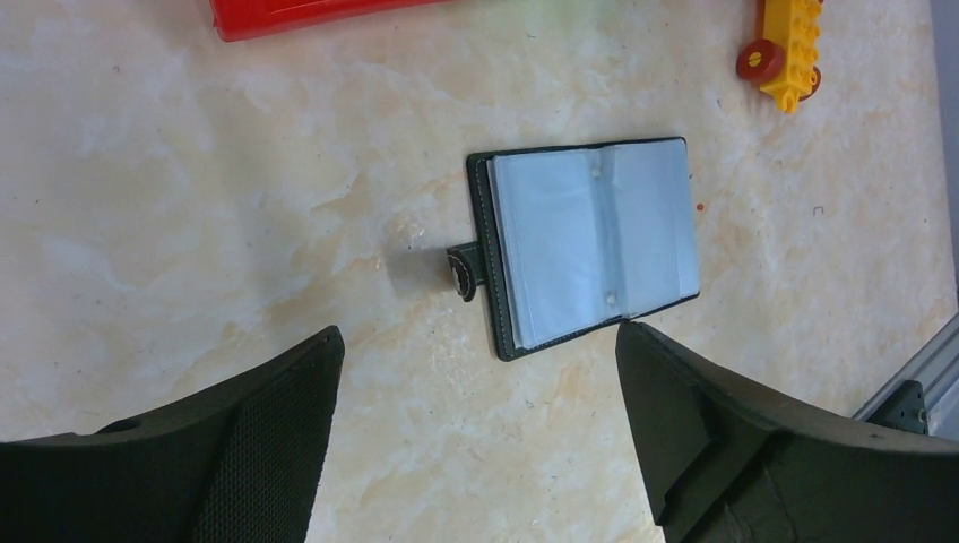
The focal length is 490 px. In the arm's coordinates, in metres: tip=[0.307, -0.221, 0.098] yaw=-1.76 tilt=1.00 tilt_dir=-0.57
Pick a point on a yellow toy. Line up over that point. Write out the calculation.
Yellow toy: at (784, 51)
Going straight down, the gripper lands at: (396, 318)
Gap right in the image ≈ 0.256 m
Gap up in the image ≈ 0.171 m
Image right, in the arm's axes = (cos(yaw), sin(yaw)) = (cos(-1.76), sin(-1.76)) = (-0.188, -0.982)
Image up, in the arm's axes = (-sin(yaw), cos(yaw)) = (0.982, -0.188)
Move = gap right × image right + gap up × image up = 0.256 × (-0.188, -0.982) + 0.171 × (0.982, -0.188) = (0.120, -0.284) m
Target = tip + move = (0.307, -0.221) + (0.120, -0.284) = (0.427, -0.505) m
Length of the move = √(0.120² + (-0.284)²) = 0.308 m
Lined up before moving (within 0.02 m)? 0.308 ≥ 0.02, so no
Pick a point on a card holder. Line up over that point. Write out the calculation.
Card holder: at (589, 242)
Going straight down, the gripper lands at: (396, 318)
Gap right in the image ≈ 0.104 m
Gap up in the image ≈ 0.038 m
Image right, in the arm's axes = (cos(yaw), sin(yaw)) = (cos(-1.76), sin(-1.76)) = (-0.188, -0.982)
Image up, in the arm's axes = (-sin(yaw), cos(yaw)) = (0.982, -0.188)
Move = gap right × image right + gap up × image up = 0.104 × (-0.188, -0.982) + 0.038 × (0.982, -0.188) = (0.018, -0.109) m
Target = tip + move = (0.307, -0.221) + (0.018, -0.109) = (0.325, -0.330) m
Length of the move = √(0.018² + (-0.109)²) = 0.110 m
Lined up before moving (within 0.02 m)? 0.110 ≥ 0.02, so no
